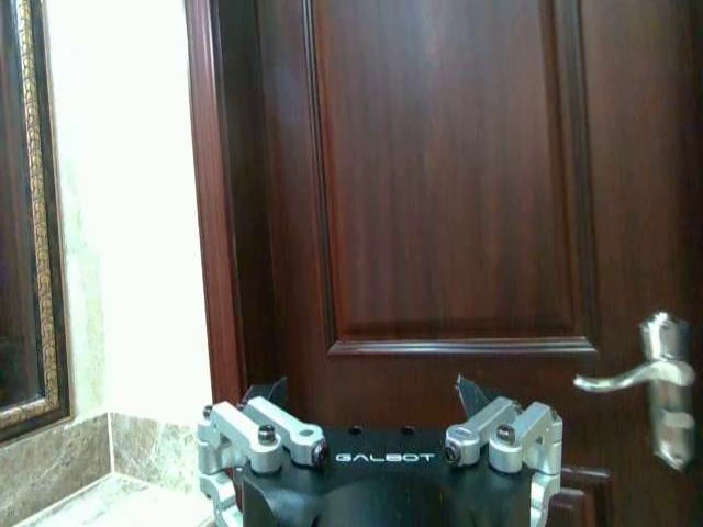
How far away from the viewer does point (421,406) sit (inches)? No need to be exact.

Estimated at 24 in.

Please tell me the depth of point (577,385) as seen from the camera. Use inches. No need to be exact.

20 in, roughly.

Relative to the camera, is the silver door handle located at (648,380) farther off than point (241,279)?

No

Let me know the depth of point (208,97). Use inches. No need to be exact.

The camera is 26 in from point (208,97).

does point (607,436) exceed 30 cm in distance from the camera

Yes

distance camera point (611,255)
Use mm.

Around 478 mm.

